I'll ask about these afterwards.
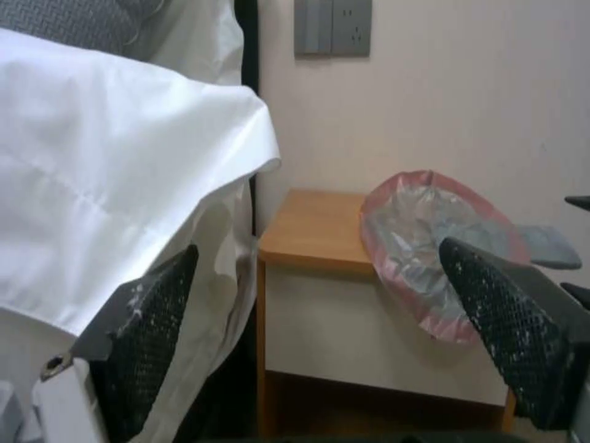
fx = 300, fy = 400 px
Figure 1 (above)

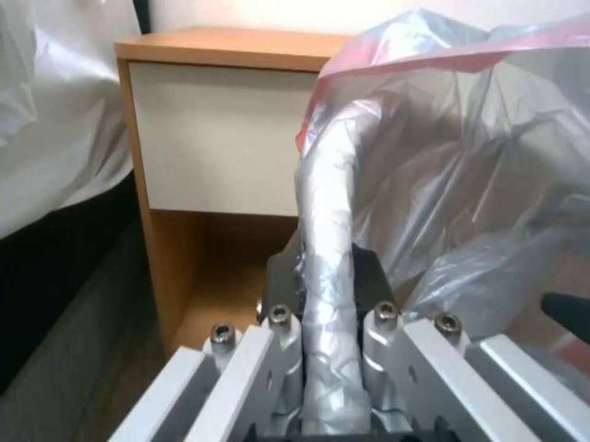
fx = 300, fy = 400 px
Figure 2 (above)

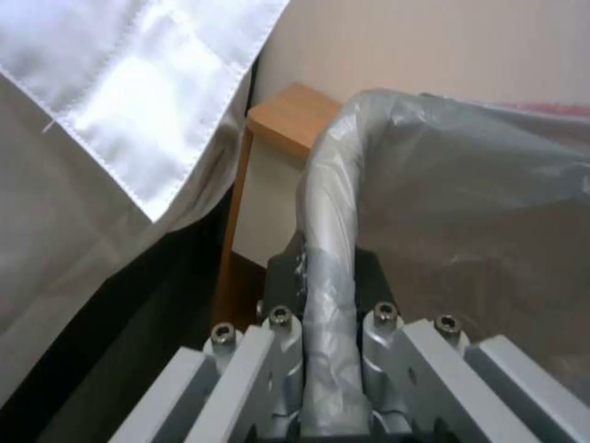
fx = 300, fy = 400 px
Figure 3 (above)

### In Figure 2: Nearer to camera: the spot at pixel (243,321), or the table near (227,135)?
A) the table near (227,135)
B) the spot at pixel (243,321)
A) the table near (227,135)

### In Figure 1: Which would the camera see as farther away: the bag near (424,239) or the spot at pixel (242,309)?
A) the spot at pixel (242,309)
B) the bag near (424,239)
A) the spot at pixel (242,309)

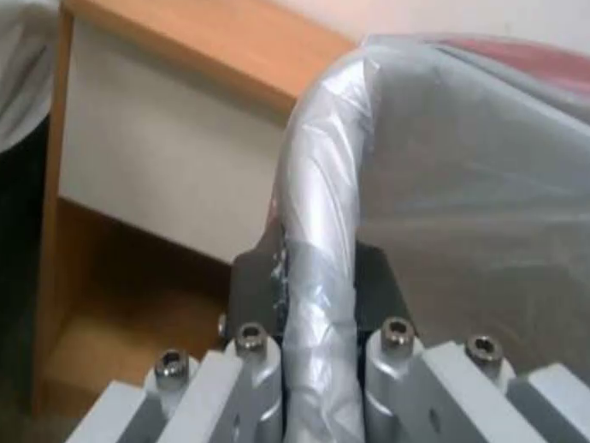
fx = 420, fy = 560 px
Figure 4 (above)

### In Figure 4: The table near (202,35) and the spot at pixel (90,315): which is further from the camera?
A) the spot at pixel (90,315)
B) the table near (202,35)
A) the spot at pixel (90,315)

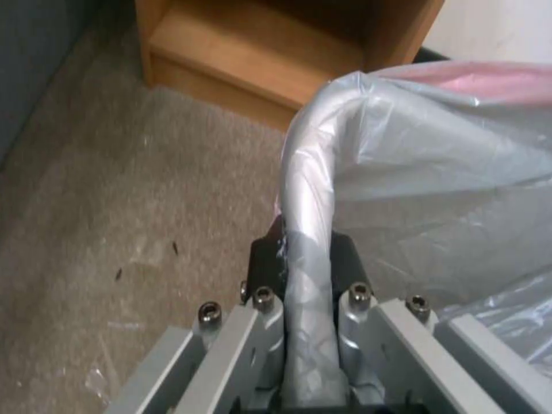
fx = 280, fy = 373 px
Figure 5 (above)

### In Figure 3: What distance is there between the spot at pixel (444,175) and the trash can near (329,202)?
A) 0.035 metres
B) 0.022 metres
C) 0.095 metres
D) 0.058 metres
D) 0.058 metres

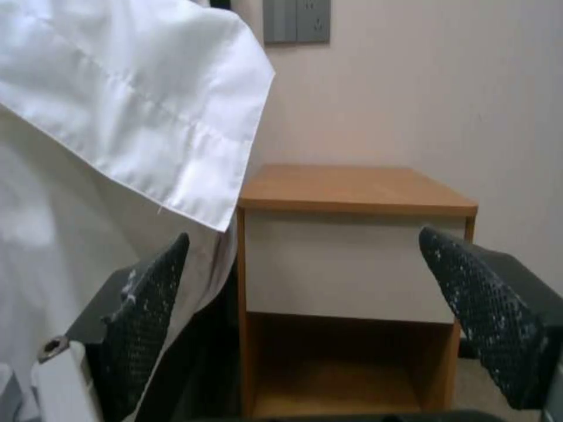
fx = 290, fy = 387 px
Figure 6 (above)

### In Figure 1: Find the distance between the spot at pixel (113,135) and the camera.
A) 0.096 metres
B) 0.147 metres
B) 0.147 metres

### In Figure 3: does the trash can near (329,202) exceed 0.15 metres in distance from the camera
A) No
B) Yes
A) No

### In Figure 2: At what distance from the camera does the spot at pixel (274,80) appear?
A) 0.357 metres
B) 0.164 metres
A) 0.357 metres

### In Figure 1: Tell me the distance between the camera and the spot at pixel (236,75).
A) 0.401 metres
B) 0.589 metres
B) 0.589 metres

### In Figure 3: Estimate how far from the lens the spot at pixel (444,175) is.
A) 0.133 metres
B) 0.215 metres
A) 0.133 metres

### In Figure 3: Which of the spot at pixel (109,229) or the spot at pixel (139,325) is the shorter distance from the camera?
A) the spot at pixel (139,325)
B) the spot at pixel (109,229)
B) the spot at pixel (109,229)

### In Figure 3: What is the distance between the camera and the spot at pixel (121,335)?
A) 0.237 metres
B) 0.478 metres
B) 0.478 metres

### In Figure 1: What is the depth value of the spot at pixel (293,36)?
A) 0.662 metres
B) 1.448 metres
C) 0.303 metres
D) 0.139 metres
A) 0.662 metres

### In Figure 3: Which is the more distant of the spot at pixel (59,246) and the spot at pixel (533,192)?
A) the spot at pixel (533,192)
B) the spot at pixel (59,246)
B) the spot at pixel (59,246)

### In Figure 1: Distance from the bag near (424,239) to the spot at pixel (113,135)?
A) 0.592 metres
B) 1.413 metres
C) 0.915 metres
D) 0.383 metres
D) 0.383 metres

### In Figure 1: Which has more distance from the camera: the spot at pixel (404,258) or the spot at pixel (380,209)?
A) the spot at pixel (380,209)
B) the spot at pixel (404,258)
A) the spot at pixel (380,209)

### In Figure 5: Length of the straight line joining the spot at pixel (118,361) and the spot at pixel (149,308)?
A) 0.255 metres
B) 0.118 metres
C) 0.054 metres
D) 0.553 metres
C) 0.054 metres

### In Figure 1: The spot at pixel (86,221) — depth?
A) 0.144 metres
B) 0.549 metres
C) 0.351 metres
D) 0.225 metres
A) 0.144 metres

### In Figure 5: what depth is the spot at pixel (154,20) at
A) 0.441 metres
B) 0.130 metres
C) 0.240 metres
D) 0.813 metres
A) 0.441 metres

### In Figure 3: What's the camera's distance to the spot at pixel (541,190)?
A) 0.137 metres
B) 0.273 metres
A) 0.137 metres

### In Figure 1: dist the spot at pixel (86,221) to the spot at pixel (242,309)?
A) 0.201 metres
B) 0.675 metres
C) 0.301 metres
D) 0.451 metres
D) 0.451 metres

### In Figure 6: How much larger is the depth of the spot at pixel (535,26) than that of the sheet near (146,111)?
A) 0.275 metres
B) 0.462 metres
B) 0.462 metres

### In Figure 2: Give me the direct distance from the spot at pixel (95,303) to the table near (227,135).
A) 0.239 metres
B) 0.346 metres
B) 0.346 metres

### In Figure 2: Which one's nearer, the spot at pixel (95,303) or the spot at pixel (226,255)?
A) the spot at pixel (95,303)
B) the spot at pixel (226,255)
A) the spot at pixel (95,303)

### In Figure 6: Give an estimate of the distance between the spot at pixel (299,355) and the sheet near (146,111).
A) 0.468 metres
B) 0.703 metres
B) 0.703 metres

